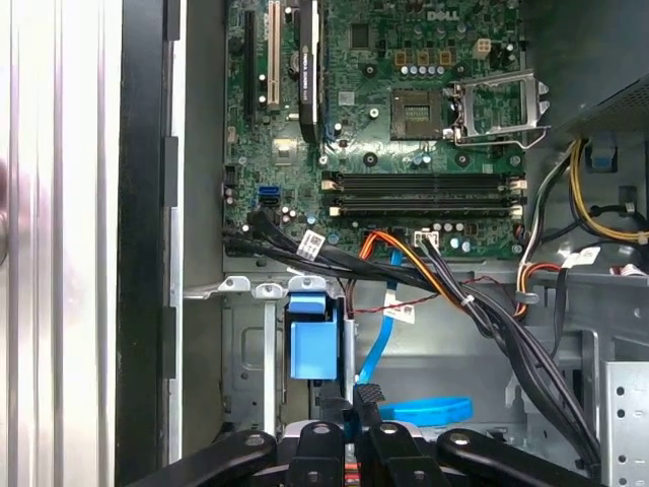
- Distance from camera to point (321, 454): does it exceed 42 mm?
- yes
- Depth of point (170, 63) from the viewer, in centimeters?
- 18.1 cm
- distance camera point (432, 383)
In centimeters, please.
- 34.3 cm
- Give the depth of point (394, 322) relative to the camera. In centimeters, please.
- 34.5 cm
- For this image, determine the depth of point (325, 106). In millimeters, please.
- 306 mm
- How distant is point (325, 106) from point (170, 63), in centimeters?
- 14.5 cm
